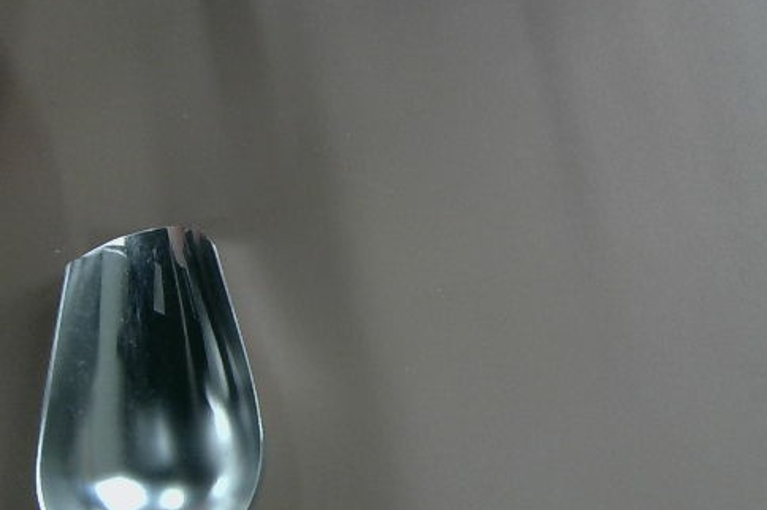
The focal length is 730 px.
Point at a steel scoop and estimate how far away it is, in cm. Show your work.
Position in the image: (151, 430)
Edge pixels: (45, 395), (254, 395)
Size in pixels = 254 - 45 = 209 px
Physical size ~ 9.3 cm
Distance from the camera = focal length * physical size / size in pixels = 730 * 9.3 / 209 = 32.5 cm
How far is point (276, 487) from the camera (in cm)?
34.5
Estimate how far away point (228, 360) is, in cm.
33.1
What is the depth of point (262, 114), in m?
0.36
